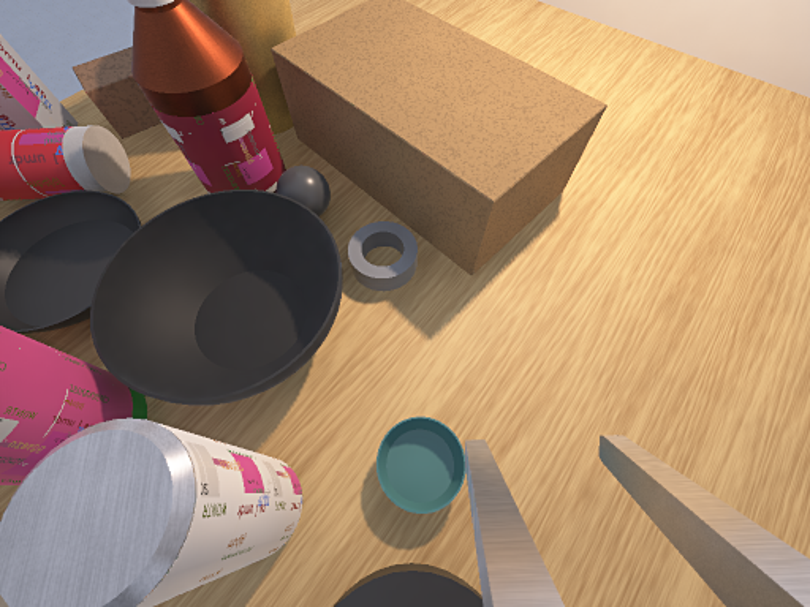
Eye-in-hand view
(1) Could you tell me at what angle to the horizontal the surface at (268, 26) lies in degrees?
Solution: 88
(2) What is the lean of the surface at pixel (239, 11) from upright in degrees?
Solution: 0
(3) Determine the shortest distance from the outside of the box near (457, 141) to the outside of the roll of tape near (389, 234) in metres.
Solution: 0.013
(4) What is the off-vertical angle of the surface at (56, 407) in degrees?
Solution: 0
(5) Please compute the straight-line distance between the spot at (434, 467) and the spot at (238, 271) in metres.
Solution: 0.203
